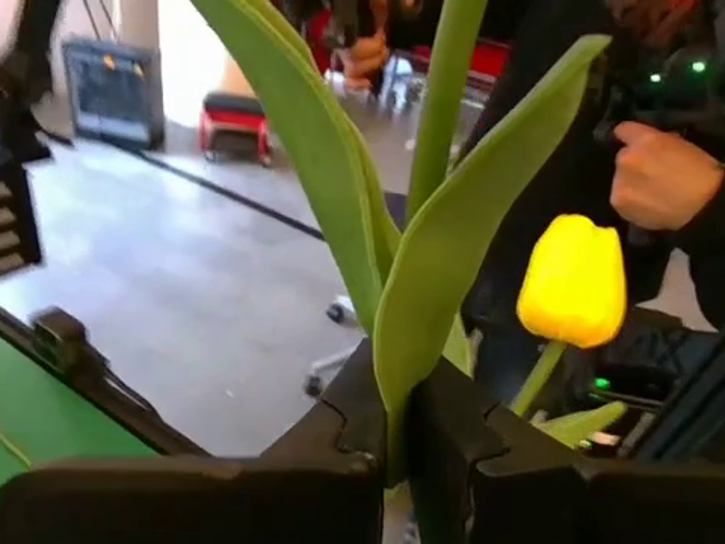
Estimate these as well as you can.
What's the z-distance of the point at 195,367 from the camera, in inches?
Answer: 67.2
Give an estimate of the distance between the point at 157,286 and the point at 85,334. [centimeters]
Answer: 170.1
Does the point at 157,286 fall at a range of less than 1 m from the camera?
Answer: no
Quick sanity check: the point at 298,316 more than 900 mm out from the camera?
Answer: yes
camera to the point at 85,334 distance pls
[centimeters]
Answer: 45.0
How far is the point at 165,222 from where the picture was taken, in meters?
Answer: 2.481
